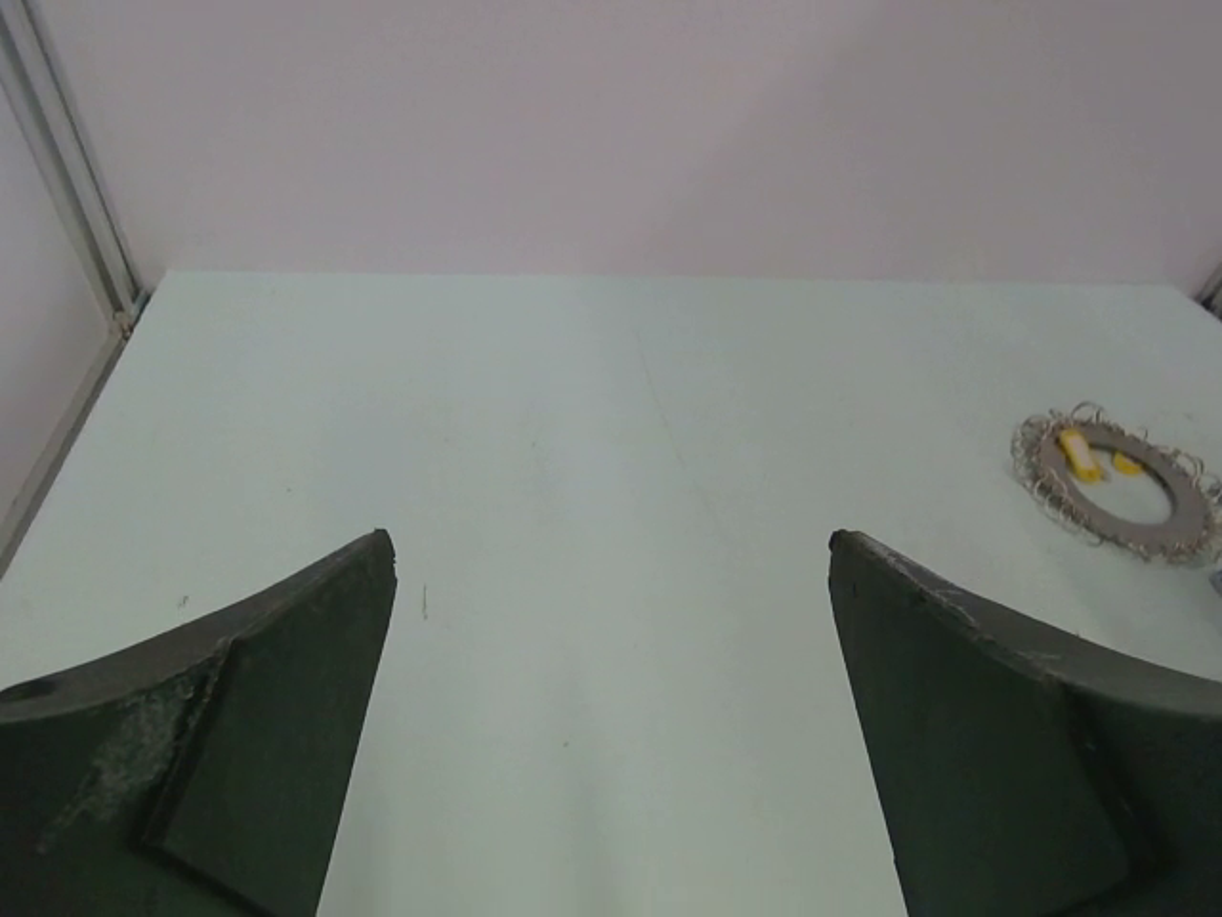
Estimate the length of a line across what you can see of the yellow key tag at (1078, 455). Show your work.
Physical size ≈ 5.0 cm
Edges: (1065, 430), (1093, 482)
Size in the image = √((1093 − 1065)² + (482 − 430)²) = 59 px
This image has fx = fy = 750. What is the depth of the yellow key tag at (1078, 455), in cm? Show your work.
Depth = focal length × physical size ÷ size in the image = 750 × 5.0 ÷ 59 = 63.6 cm
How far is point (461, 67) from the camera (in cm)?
60.0
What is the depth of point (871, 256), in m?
0.789
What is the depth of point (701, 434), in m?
0.599
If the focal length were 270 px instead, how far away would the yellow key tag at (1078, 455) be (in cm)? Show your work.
Depth = focal length × physical size ÷ size in the image = 270 × 5.0 ÷ 59 = 22.9 cm
